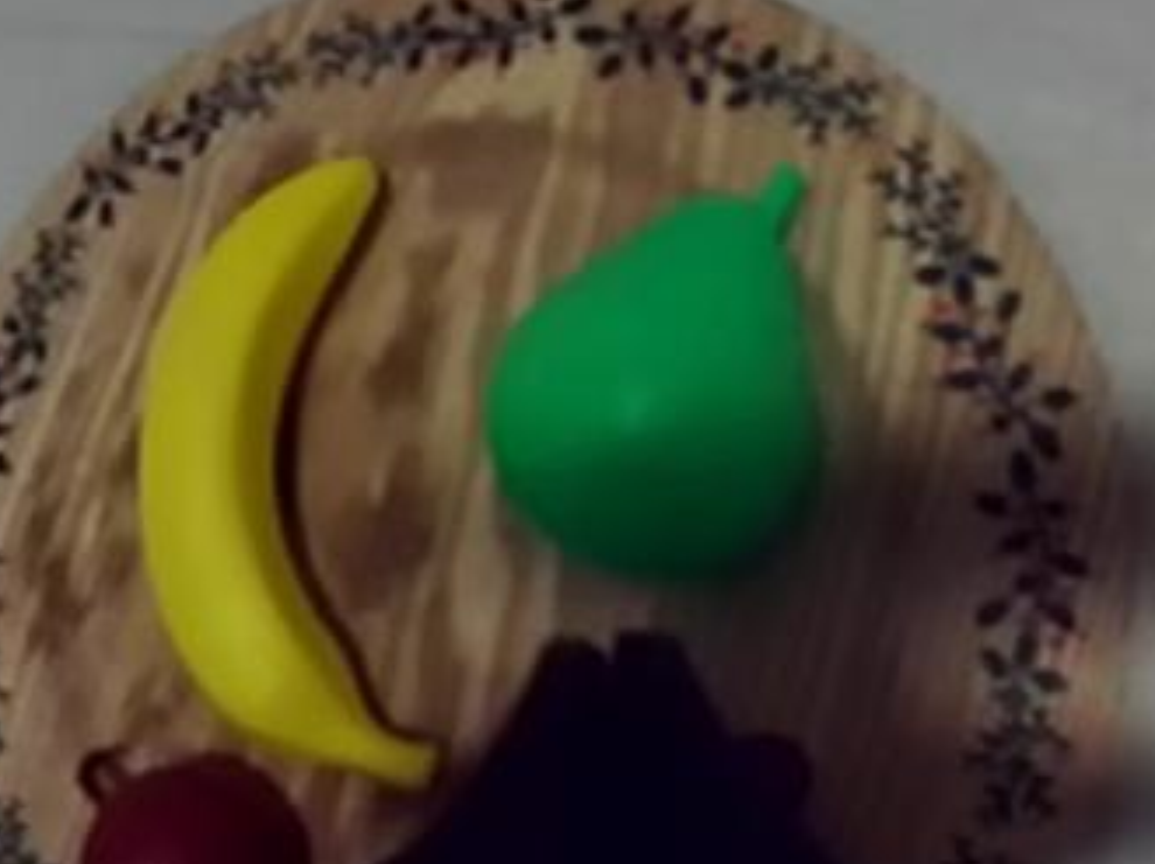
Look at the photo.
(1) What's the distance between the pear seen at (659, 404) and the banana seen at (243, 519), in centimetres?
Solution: 10.0 cm
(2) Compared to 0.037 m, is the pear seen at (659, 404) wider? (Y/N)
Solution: Y
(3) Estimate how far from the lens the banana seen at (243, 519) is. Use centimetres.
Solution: 28.9 cm
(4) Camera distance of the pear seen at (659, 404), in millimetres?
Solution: 260 mm
